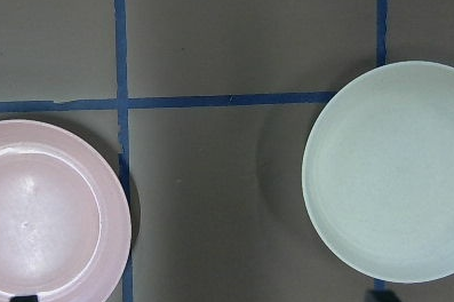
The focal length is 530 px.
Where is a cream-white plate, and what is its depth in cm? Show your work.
Pixel: (412, 169)
Edges: (411, 61), (411, 283)
Apparent size = 283 − 61 = 222 px
True size ≈ 20.3 cm
Depth = focal length × true size ÷ apparent size = 530 × 20.3 ÷ 222 = 48.5 cm
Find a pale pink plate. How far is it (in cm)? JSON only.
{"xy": [20, 225], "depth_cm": 50.3}
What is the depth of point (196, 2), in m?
0.494
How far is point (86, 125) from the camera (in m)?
0.501
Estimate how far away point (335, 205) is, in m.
0.498
